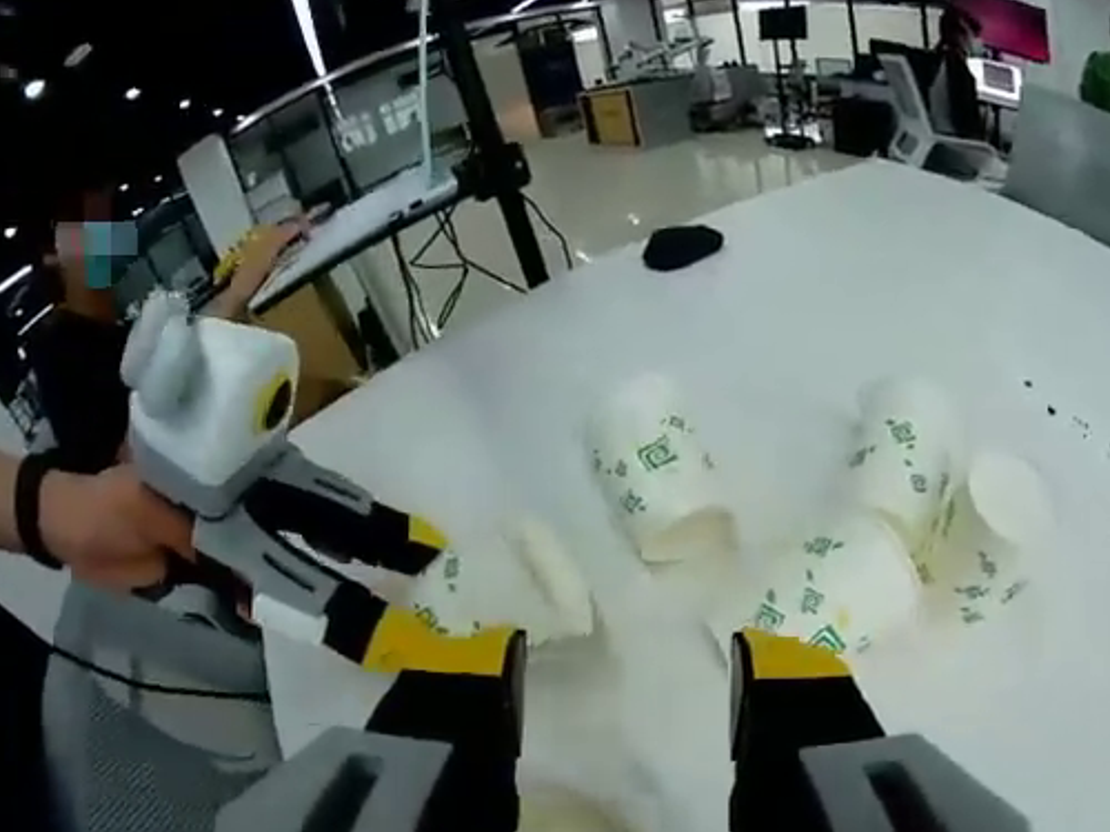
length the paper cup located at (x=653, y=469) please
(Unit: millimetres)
98 millimetres.
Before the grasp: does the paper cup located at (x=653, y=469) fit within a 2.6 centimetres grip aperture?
No.
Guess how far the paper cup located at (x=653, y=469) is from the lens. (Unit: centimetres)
24.2 centimetres.
